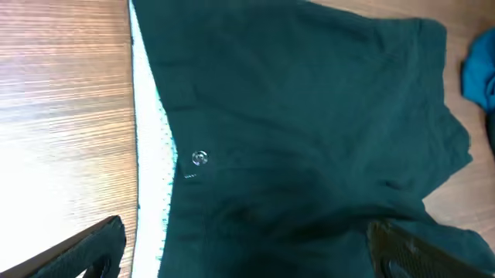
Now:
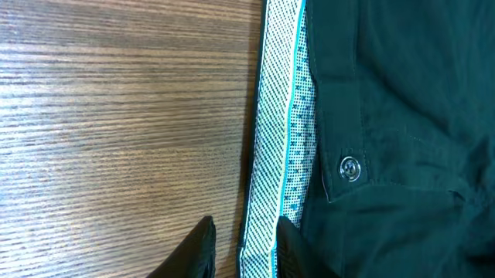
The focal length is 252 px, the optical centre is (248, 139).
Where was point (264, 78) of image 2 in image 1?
[139, 117]
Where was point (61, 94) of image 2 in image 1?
[36, 140]
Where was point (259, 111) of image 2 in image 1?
[138, 134]
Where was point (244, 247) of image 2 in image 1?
[140, 209]
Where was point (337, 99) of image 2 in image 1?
[187, 121]
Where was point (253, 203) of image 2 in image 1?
[142, 183]
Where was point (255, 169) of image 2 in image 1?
[140, 164]
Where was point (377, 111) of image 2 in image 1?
[220, 124]
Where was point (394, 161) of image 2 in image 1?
[241, 152]
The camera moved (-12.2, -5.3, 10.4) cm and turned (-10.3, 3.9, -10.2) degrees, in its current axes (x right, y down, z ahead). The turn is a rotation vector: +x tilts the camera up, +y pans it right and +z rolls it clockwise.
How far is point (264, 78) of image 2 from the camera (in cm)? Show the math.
Match in image 1: (139, 117)
Lens distortion: small
With the camera's turn undone = (139, 117) rotated by (10.3, -3.9, 10.2) degrees = (123, 46)
Disparity in x = 123 - 264 = -141 px
Pixels from centre = 123 - 248 = -125 px
Depth = (focal length * move right - pixels from centre * move ahead) / disparity = (252 * (-12.2) - (-125) * 10.4) / (-141) = (-3074.4 - (-1300)) / (-141) = -1774.4 / (-141) = 12.6 cm
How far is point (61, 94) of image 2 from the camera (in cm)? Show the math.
Match in image 1: (36, 140)
Lens distortion: small
With the camera's turn undone = (36, 140) rotated by (10.3, -3.9, 10.2) degrees = (5, 50)
Disparity in x = 5 - 61 = -56 px
Pixels from centre = 5 - 248 = -243 px
Depth = (focal length * move right - pixels from centre * move ahead) / disparity = (252 * (-12.2) - (-243) * 10.4) / (-56) = (-3074.4 - (-2527.2)) / (-56) = -547.2 / (-56) = 9.8 cm
